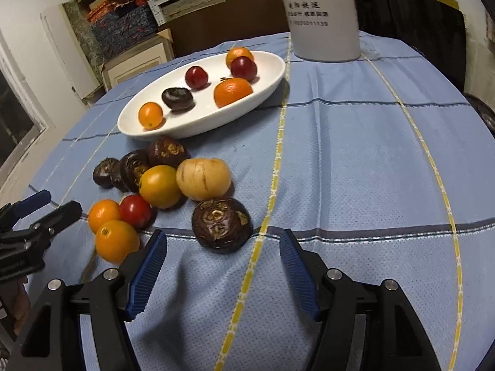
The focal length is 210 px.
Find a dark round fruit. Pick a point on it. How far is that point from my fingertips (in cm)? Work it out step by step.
Where the fingertips would meet: pixel (225, 236), depth ~ 12.9 cm
Dark round fruit: pixel (221, 223), depth ~ 13.1 cm
Forward = object depth - fingertip depth = 13.1 - 12.9 = 0.2 cm
Right of the fingertips ~ -0.3 cm
Down from the fingertips ~ -0.9 cm
Distance = sqrt(forward**2 + right**2 + down**2) = sqrt(0.2**2 + (-0.3)**2 + (-0.9)**2) = 1.0 cm
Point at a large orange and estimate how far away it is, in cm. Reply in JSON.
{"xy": [106, 210], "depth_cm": 16.3}
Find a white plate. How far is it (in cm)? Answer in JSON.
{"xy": [202, 118], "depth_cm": 19.0}
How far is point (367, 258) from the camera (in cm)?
10.1
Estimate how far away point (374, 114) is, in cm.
17.8
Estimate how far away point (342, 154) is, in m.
0.159
